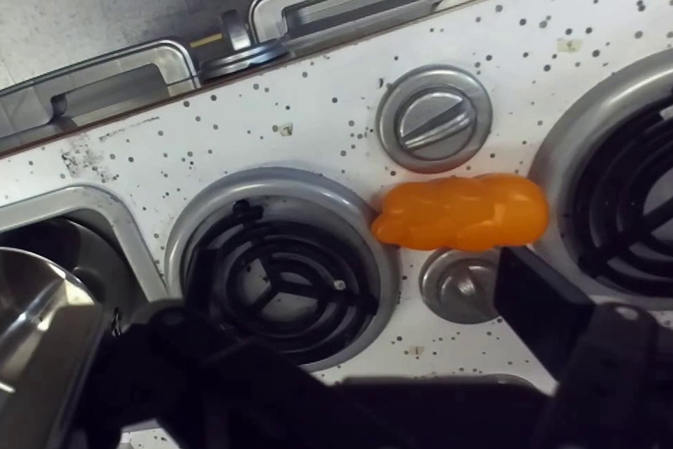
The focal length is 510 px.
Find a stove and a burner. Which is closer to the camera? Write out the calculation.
Stove: at (280, 267), depth ≈ 29.0 cm
Burner: at (653, 163), depth ≈ 22.7 cm
Comparison: 22.7 < 29.0
Closer to the camera: burner
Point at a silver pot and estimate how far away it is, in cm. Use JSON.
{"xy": [16, 295], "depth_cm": 37.7}
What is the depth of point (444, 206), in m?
0.249
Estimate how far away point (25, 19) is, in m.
0.904
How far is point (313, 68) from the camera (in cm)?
25.1
